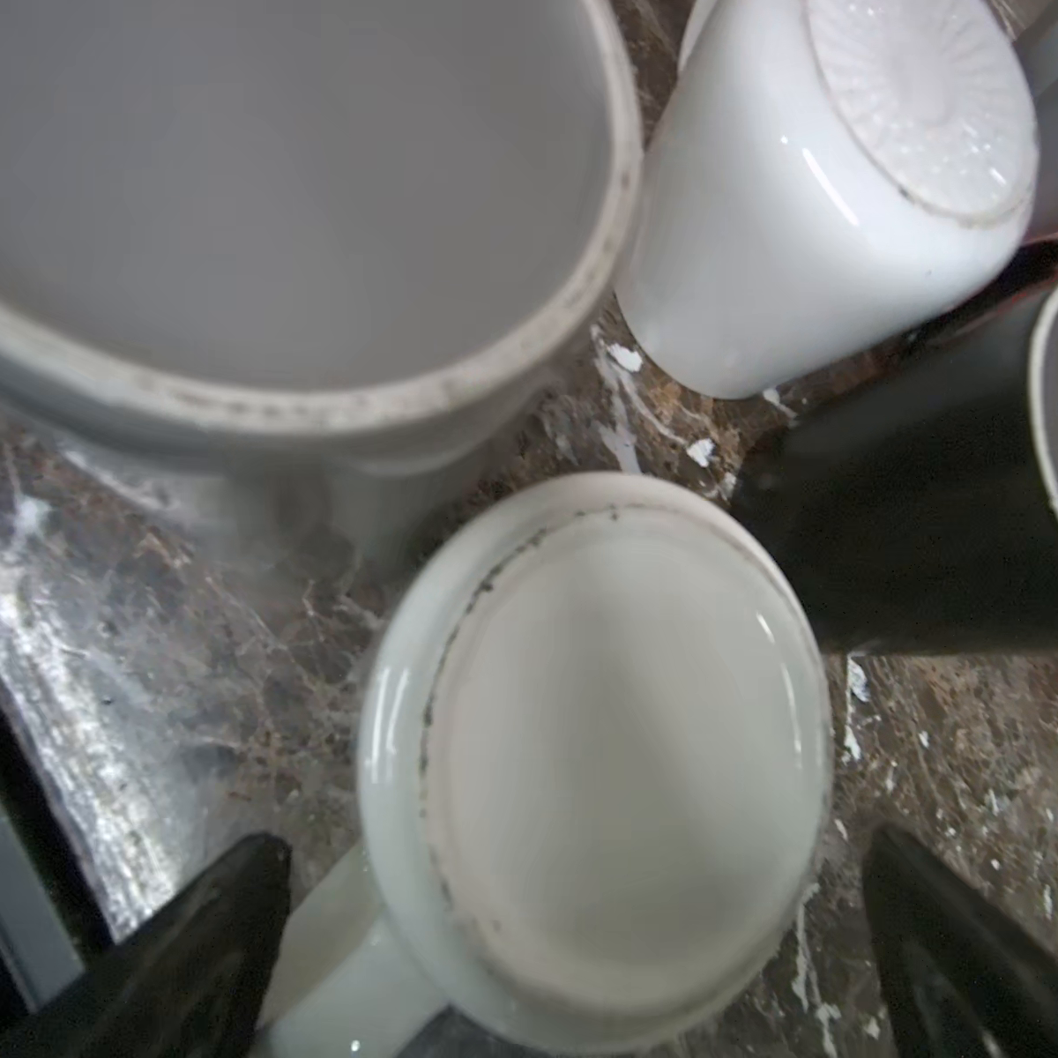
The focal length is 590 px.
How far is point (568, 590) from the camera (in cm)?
8.8
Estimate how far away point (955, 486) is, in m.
0.13
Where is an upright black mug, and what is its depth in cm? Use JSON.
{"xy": [1009, 458], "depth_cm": 11.6}
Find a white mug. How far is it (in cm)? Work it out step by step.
Position in the image: (598, 761)
Opposite edges: (358, 733), (808, 881)
Size in pixels = sqrt((808 - 358)^2 + (881 - 733)^2) = 474 px
Real size ≈ 7.4 cm
Distance from the camera = focal length * real size / size in pixels = 590 * 7.4 / 474 = 9.2 cm
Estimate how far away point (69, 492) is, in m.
0.14
